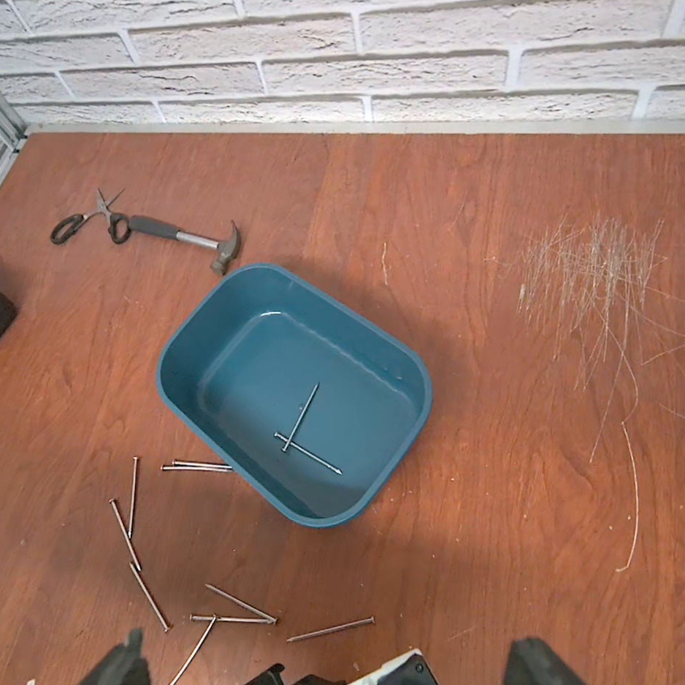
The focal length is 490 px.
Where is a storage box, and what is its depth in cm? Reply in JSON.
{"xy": [274, 342], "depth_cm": 51.9}
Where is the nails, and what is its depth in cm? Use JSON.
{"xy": [331, 630], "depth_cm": 40.1}
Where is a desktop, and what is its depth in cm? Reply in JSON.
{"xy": [562, 530], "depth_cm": 39.8}
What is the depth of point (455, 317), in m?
0.491
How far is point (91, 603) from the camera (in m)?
0.452
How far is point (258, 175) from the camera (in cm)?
62.6
